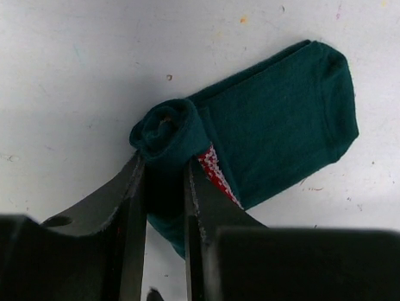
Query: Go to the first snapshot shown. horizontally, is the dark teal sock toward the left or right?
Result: right
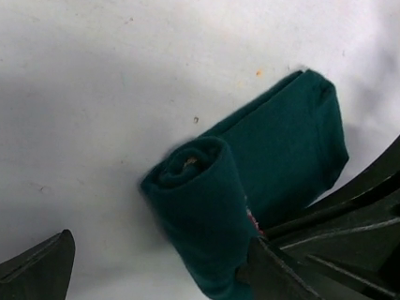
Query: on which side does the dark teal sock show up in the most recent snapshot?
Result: right
